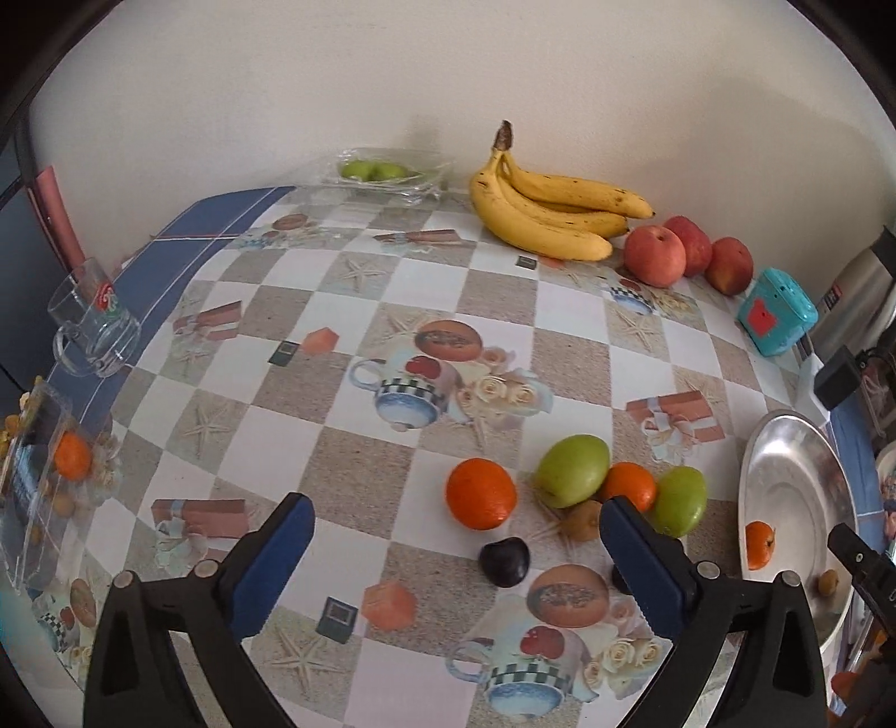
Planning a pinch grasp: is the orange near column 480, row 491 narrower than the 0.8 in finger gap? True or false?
False
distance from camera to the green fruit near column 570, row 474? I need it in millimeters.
About 178 mm from the camera.
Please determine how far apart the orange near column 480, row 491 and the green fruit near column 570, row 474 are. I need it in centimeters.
It's about 5.1 cm.
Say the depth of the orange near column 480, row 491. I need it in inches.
About 6.7 in from the camera.
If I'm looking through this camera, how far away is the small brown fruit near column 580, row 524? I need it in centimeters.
It's about 17.6 cm away.
